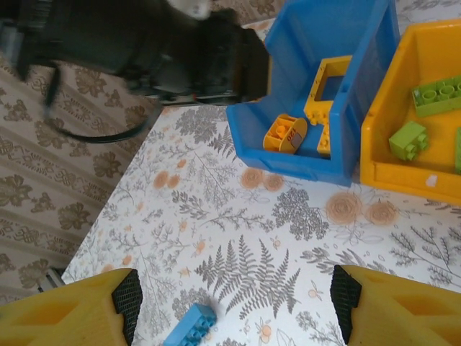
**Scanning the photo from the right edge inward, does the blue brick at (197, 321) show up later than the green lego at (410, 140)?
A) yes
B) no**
A

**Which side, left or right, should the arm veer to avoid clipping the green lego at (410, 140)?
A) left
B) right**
A

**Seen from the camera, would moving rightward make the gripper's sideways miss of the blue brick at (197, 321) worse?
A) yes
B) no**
A

